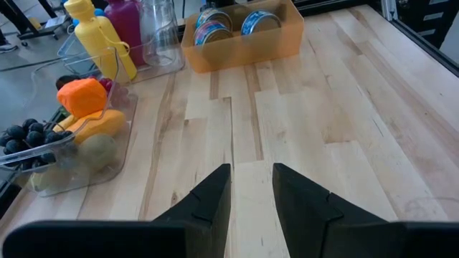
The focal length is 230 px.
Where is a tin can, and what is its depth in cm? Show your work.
Pixel: (262, 21)
Opposite edges: (242, 24), (277, 17)
Apparent span = √((277 - 242)² + (24 - 17)²) = 36 px
Physical span ≈ 7.0 cm
Distance from the camera = focal length · physical span / apparent span = 230 · 7.0 / 36 = 44.7 cm
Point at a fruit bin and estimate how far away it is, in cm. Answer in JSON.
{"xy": [88, 164], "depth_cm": 33.8}
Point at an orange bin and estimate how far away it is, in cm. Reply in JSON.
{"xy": [239, 50], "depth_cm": 47.5}
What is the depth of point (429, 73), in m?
0.378
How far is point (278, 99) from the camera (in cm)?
40.9
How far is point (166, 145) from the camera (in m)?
0.385
